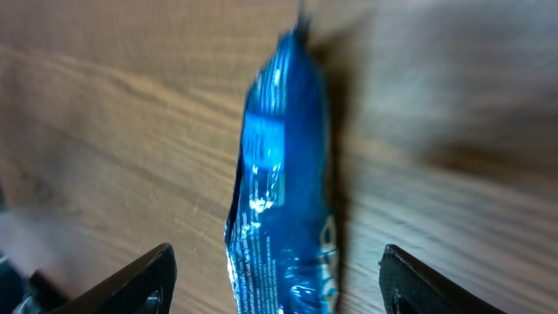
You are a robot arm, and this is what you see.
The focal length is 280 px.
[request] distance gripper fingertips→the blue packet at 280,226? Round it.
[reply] Roughly 0.03m.
